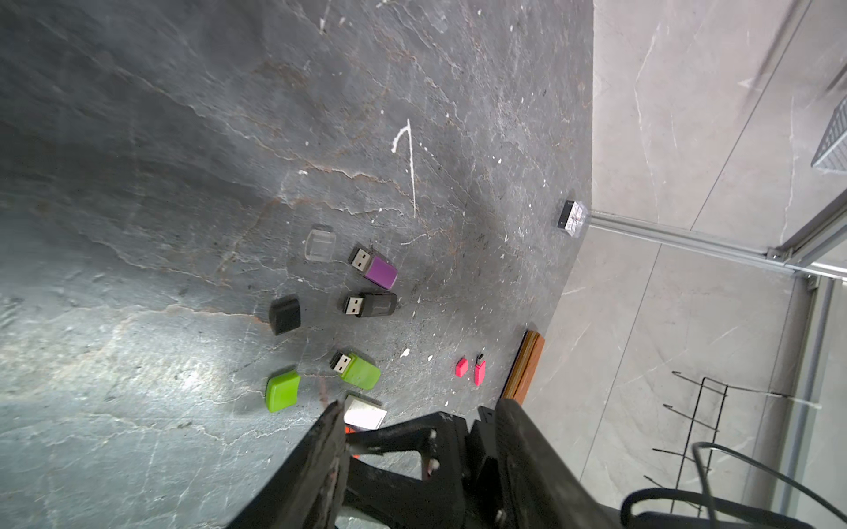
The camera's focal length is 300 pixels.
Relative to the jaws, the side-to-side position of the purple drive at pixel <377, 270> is 3.2 cm to the left.
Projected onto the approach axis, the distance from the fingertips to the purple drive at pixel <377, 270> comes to 12.4 cm.
